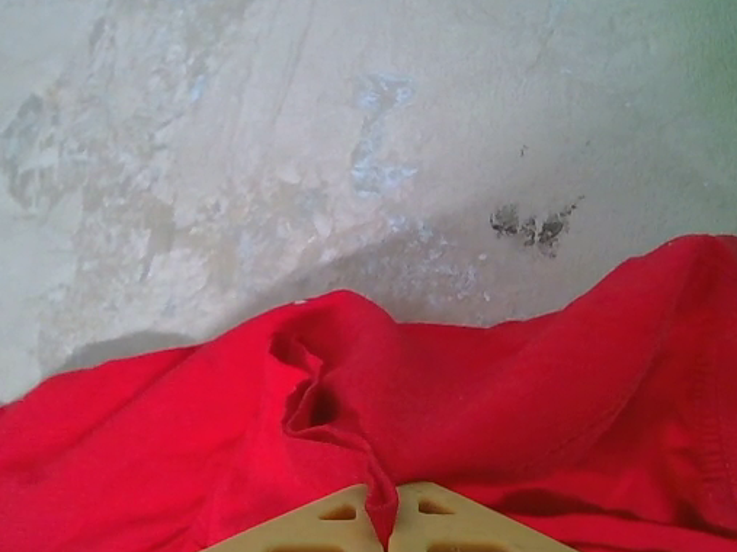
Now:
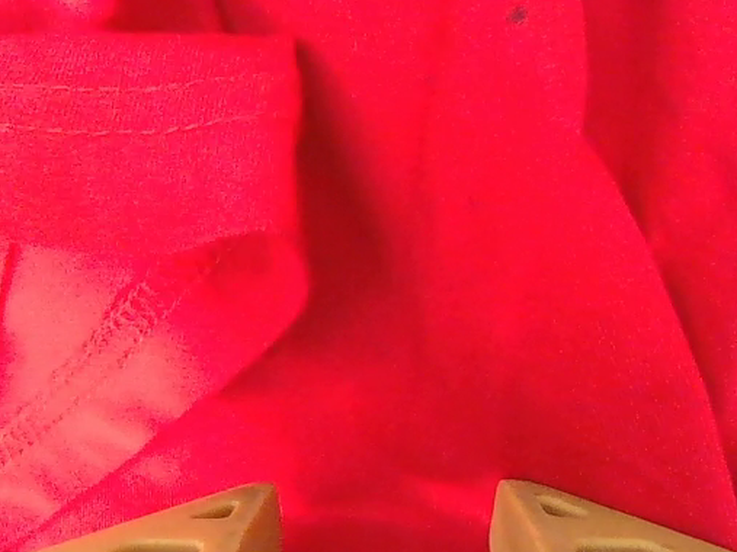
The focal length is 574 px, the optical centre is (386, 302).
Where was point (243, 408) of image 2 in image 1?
out of view
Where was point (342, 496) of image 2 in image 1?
out of view
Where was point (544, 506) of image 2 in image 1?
on the gripper
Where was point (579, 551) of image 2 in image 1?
on the gripper
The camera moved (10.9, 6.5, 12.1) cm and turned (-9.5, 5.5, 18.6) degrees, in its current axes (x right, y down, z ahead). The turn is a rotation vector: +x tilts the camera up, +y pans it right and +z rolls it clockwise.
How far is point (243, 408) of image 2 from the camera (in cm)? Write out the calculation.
Same point in image 1: out of view, so can't triangulate
Depth ≈ 10.5 cm
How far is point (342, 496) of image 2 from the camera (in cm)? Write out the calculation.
Same point in image 1: out of view, so can't triangulate
Depth ≈ 10.4 cm
